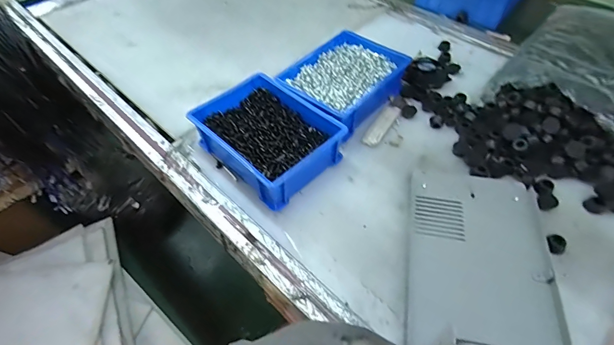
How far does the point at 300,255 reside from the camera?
17.05 inches

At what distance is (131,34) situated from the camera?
767 millimetres

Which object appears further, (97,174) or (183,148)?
(97,174)

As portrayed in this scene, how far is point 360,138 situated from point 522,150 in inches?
9.04

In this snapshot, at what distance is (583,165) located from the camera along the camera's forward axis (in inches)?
18.47

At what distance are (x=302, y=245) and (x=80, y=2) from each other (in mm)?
932

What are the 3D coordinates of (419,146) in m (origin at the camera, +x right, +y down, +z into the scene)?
(0.176, -0.040, 0.539)

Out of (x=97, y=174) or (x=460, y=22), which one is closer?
(x=460, y=22)

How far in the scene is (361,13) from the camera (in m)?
0.797

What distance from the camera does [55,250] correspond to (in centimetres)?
102.0

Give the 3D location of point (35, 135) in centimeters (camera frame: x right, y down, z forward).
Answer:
(-77.3, -10.5, 98.9)

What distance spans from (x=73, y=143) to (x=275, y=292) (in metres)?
0.939

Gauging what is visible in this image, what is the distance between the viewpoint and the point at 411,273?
41.4 centimetres

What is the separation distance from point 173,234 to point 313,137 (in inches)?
38.16

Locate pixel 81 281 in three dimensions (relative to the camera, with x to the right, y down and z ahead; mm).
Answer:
(-618, 301, 952)

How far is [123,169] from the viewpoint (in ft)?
4.472

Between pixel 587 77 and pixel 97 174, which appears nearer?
pixel 587 77

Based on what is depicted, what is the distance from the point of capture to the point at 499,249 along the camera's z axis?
41.2 cm

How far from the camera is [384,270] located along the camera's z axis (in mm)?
418

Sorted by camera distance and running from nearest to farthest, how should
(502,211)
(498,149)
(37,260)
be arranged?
(502,211)
(498,149)
(37,260)

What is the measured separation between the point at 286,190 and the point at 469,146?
0.933 ft

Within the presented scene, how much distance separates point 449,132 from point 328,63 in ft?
0.758

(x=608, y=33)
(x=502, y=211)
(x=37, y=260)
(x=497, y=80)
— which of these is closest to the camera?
(x=502, y=211)
